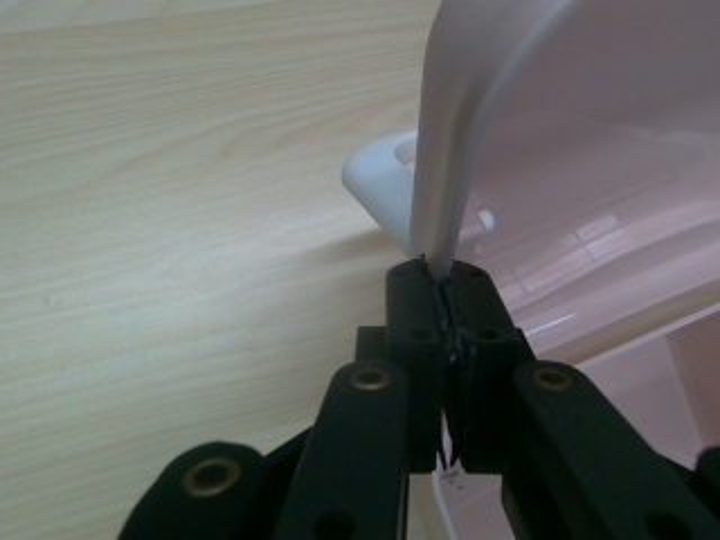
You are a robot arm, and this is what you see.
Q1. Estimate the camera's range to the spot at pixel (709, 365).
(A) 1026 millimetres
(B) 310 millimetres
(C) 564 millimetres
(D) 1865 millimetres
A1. B

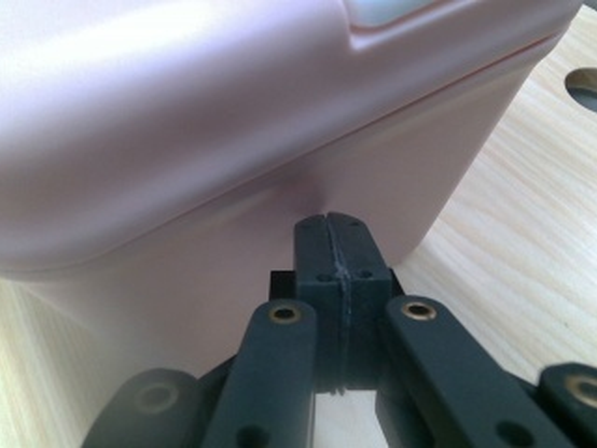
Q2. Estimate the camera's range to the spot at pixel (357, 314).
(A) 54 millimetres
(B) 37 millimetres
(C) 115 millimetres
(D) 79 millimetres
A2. D

